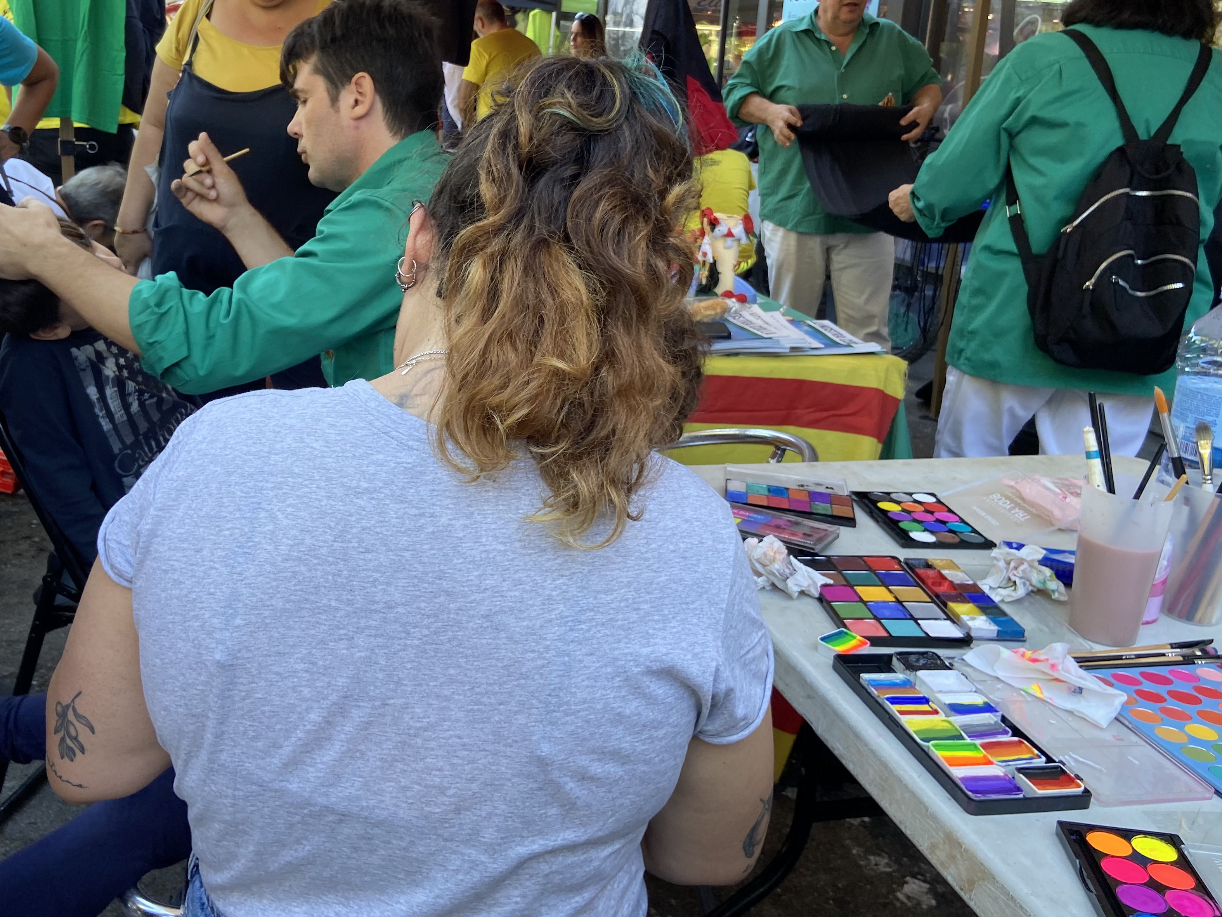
Operator: What's the distance to the multicolor makeup palette near (962, 739) from the camera position? Roughly is fine. Write numbers in words.
Robot: Ninety centimetres
Operator: Tell me the distance between the camera and the white trousers near (1049, 412). Roughly is fine. Write numbers in words.
Robot: One hundred eighty-three centimetres
Operator: depth of the crumpled tissue near (1051, 679)
Roughly is fine. Write numbers in words.
Robot: Ninety-six centimetres
